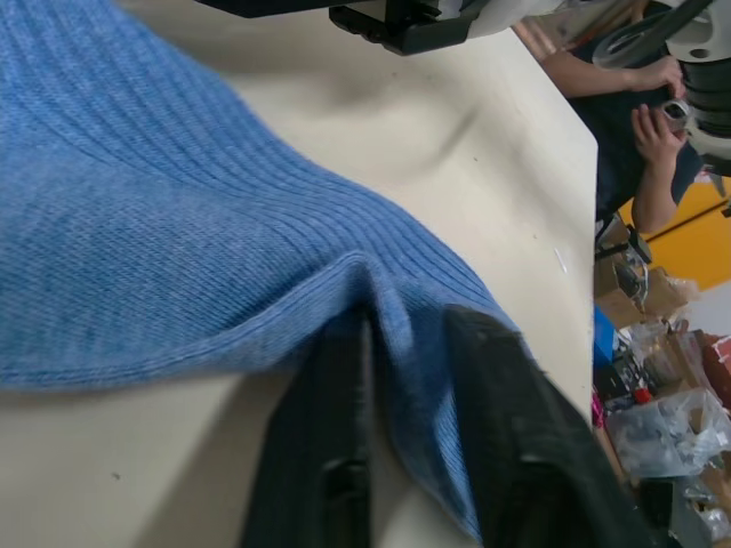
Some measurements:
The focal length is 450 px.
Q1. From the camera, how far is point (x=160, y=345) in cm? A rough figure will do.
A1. 7 centimeters.

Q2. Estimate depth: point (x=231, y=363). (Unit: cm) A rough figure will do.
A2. 8 centimeters.

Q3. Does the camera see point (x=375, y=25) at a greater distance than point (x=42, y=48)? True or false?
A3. True.

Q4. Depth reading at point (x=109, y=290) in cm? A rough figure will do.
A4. 7 centimeters.

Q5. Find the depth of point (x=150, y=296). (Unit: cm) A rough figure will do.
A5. 7 centimeters.

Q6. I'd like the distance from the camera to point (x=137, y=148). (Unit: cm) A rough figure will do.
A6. 9 centimeters.

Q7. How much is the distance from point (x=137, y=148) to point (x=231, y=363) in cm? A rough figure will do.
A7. 5 centimeters.

